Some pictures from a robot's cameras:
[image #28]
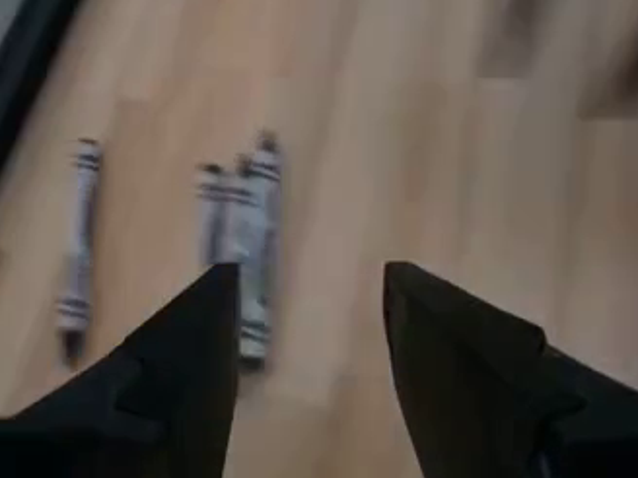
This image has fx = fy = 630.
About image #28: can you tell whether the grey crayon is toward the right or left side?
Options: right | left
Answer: left
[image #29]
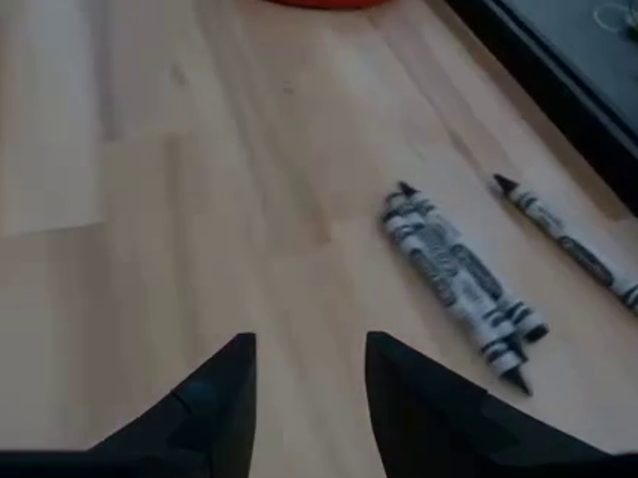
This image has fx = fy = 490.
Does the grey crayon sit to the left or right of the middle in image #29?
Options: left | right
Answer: right
